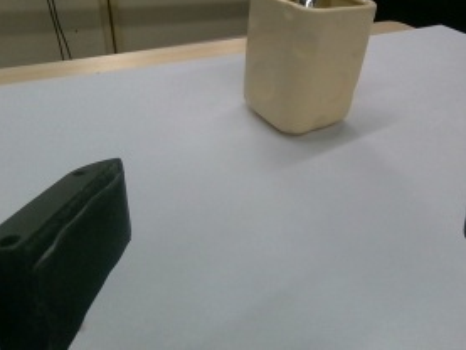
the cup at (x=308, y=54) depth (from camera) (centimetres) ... 26.6
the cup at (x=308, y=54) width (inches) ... 3.7
